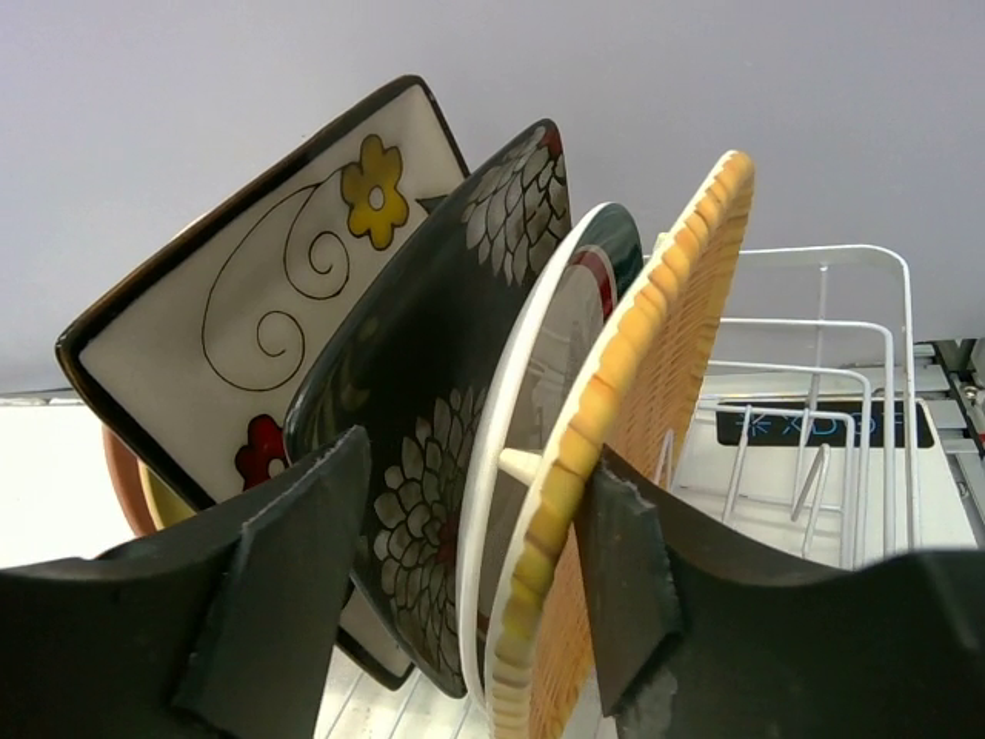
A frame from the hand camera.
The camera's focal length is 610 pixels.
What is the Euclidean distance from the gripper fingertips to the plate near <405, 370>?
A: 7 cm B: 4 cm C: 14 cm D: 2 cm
A
